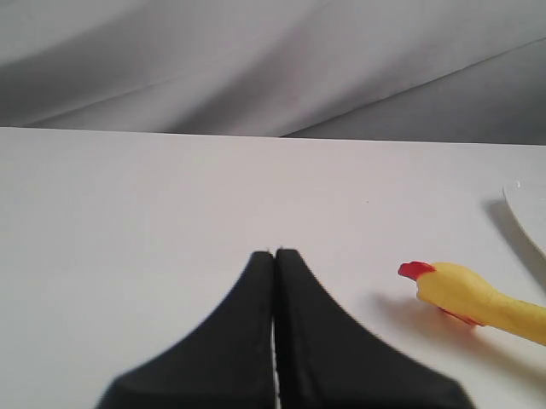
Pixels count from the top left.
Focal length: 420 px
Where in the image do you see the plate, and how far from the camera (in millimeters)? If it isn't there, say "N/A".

(526,213), 452 mm

